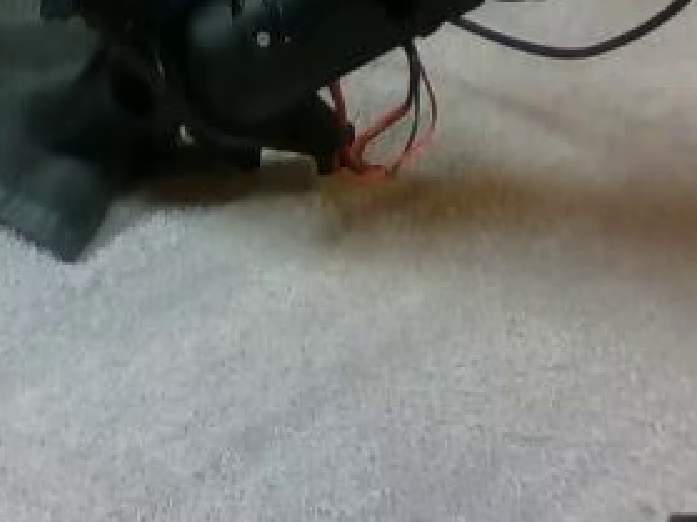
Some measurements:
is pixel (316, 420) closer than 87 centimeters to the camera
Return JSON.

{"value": true}

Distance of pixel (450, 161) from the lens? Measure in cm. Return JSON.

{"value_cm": 61.2}

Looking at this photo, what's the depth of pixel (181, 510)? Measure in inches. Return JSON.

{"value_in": 18.4}

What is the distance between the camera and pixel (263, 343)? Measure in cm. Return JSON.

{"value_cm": 52.5}

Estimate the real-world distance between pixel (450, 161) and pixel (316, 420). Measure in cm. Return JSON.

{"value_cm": 15.4}

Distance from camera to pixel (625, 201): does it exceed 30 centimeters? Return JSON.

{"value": true}

